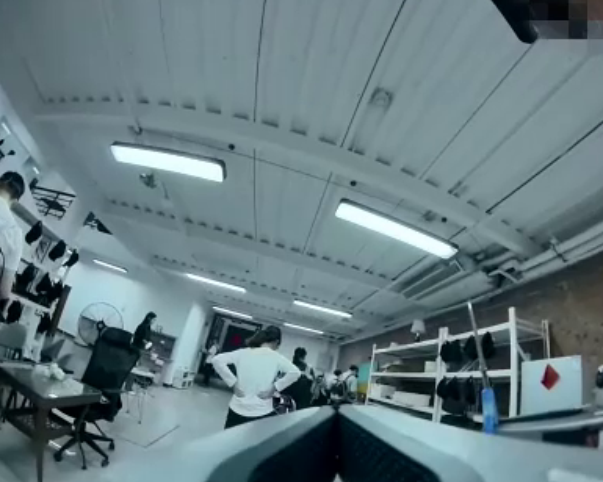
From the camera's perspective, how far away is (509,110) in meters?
1.121

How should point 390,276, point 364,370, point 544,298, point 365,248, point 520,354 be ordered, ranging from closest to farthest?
point 520,354
point 544,298
point 365,248
point 390,276
point 364,370

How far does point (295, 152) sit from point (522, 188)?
187.9 centimetres

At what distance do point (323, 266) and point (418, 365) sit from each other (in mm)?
2196

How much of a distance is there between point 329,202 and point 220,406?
14.202 ft

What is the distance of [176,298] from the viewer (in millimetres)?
4418

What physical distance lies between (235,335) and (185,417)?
2.021 metres

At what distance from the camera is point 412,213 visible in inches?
86.71

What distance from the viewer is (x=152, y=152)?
1.808 metres

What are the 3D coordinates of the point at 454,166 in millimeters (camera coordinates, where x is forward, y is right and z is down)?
(1628, 1175, -626)

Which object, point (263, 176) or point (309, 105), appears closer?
point (309, 105)

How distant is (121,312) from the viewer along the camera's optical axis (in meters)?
4.142

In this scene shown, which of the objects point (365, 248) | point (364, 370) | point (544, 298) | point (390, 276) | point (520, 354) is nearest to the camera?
point (520, 354)

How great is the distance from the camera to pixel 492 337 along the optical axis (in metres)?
1.713

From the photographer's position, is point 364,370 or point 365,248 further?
point 364,370

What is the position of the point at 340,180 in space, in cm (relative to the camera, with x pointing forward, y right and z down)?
(211.3, 34.4, -54.9)

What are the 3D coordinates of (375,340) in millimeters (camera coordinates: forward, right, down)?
(4186, 1434, 1934)

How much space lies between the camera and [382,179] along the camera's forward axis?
1752 mm

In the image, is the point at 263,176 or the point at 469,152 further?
the point at 263,176

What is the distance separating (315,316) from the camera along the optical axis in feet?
14.294

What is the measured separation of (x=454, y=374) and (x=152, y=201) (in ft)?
14.189

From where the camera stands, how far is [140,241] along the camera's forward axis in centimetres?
412.7

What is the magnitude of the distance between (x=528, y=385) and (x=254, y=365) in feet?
6.908
